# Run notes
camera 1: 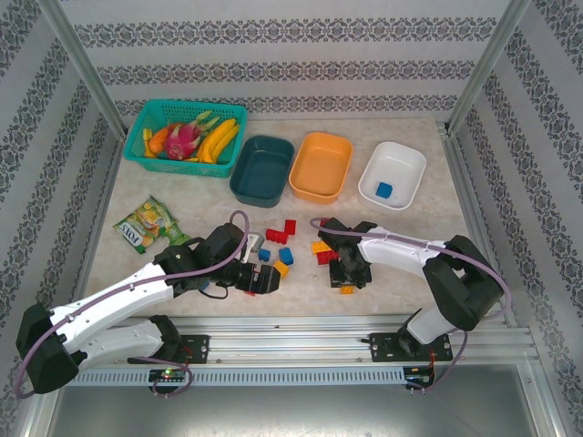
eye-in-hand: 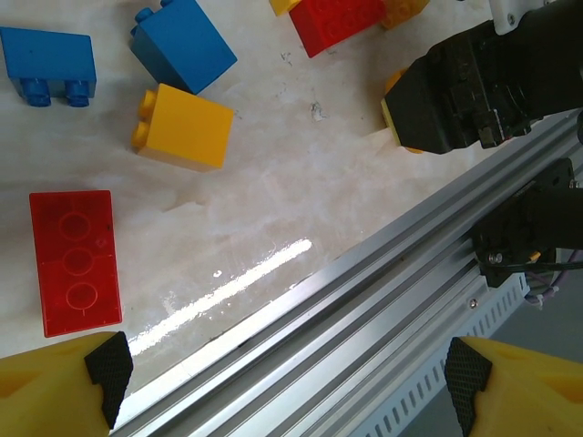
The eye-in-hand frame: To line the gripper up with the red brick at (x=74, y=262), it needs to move 9.7 cm to the left.
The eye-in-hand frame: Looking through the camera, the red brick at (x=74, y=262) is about 16.1 cm away.
